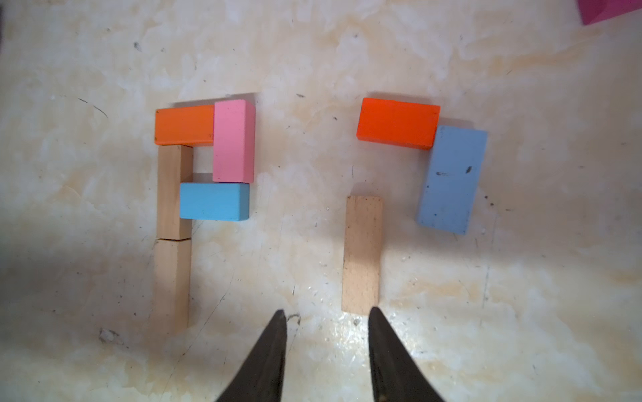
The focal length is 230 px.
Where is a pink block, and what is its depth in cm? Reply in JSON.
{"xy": [235, 113], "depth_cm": 17.7}
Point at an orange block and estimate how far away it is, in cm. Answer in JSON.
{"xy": [393, 123], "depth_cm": 15.1}
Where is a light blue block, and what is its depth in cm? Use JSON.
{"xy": [455, 158], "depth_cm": 14.0}
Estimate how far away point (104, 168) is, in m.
0.229
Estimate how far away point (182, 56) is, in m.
0.208
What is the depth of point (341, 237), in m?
0.171
